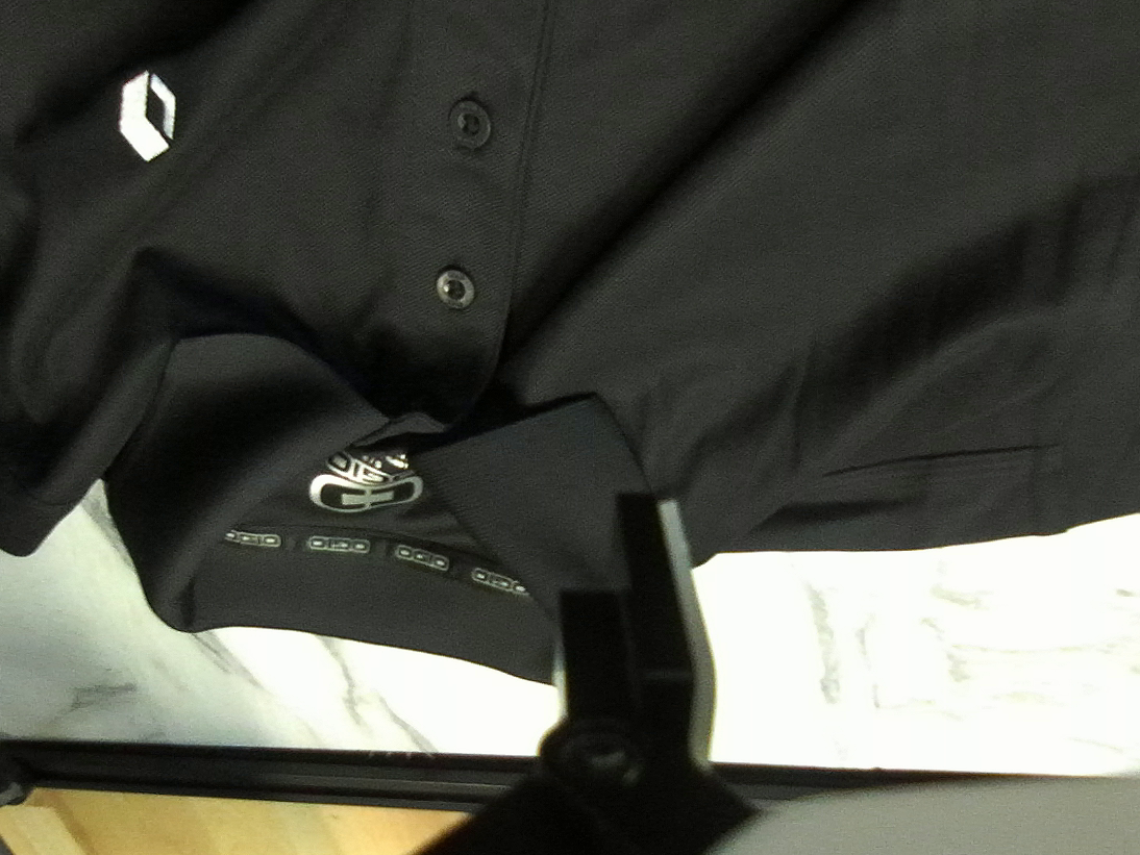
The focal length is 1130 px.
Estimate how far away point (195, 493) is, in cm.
37.4
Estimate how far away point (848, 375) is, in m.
0.317
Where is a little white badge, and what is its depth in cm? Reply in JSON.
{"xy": [148, 116], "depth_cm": 29.3}
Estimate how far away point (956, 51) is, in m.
0.260
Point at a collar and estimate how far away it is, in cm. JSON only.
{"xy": [222, 457], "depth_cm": 36.4}
